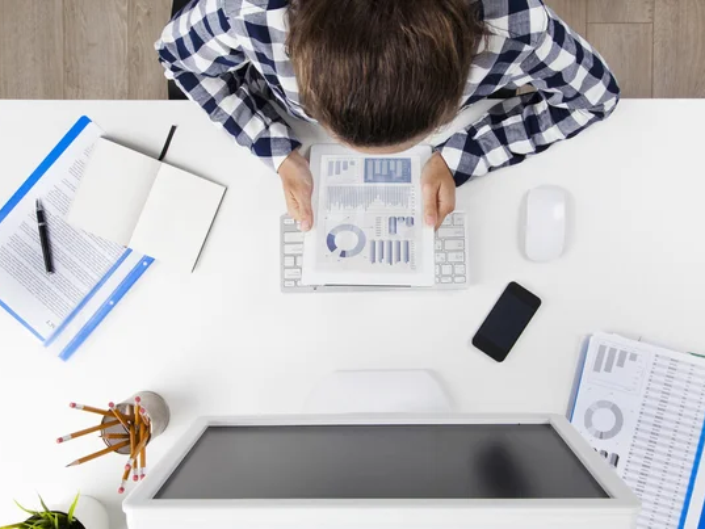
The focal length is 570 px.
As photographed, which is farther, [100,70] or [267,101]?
[100,70]

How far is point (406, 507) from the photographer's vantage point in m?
0.44

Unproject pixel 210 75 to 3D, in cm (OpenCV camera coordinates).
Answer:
(-20, -27, 82)

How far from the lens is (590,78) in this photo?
30.1 inches

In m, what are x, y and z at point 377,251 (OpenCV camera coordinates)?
(0.04, -0.02, 0.80)

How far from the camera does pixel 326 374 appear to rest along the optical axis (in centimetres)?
86

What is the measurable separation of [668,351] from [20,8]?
1677 millimetres

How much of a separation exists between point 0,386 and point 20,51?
3.37 ft

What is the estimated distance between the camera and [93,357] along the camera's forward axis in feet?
2.81

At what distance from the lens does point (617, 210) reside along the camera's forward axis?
850 mm

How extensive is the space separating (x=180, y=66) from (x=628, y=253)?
71 cm

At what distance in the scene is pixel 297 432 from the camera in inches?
23.3

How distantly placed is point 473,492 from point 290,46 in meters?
0.47

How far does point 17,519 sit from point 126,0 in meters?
1.22

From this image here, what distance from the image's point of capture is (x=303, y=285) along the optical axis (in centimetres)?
83

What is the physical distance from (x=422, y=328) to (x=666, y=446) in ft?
1.29

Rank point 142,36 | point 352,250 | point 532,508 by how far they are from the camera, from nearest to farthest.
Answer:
point 532,508, point 352,250, point 142,36

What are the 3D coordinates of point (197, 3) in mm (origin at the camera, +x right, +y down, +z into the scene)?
(-202, -341, 739)

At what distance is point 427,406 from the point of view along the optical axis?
0.83 meters

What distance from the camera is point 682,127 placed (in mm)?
838

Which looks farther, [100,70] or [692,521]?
[100,70]

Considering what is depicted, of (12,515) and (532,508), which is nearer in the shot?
(532,508)

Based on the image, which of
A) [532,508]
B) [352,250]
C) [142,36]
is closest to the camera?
[532,508]
